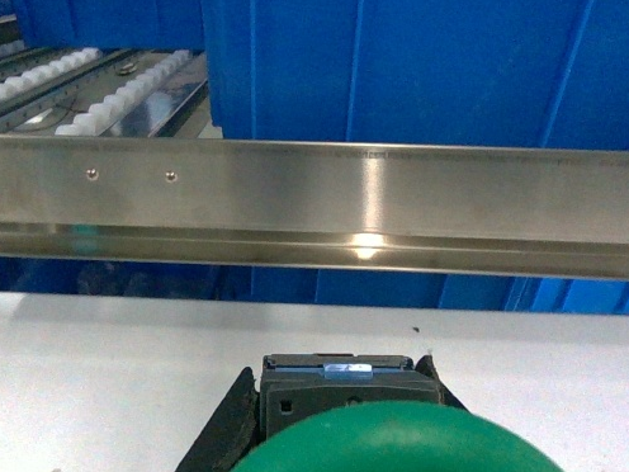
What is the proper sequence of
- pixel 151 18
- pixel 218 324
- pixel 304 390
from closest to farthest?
pixel 304 390 → pixel 218 324 → pixel 151 18

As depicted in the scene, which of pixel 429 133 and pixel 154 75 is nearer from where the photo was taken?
pixel 429 133

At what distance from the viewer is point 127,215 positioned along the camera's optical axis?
368 millimetres

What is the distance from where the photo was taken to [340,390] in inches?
3.66

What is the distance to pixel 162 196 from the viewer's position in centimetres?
35.9

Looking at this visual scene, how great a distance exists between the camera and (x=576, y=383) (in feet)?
1.364

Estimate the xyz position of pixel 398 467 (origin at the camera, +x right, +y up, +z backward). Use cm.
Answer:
(1.1, -3.1, -6.7)

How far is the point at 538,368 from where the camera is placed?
42.6 centimetres

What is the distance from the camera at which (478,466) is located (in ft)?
0.239

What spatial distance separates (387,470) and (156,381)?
36.8 cm

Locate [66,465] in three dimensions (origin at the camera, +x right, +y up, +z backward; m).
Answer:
(-0.174, -0.161, -0.338)

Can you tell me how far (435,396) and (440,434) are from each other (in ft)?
0.057

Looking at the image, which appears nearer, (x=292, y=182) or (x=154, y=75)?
(x=292, y=182)

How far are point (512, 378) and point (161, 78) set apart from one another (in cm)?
54.7

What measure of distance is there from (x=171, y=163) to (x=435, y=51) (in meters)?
0.186

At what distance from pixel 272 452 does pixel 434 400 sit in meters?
0.032

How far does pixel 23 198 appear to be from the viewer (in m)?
0.363

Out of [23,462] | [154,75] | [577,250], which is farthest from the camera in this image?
[154,75]

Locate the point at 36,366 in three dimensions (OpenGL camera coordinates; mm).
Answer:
(-231, -108, -404)

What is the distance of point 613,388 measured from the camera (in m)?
0.413

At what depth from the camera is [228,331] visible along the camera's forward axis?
1.446 ft

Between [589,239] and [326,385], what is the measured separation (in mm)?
342
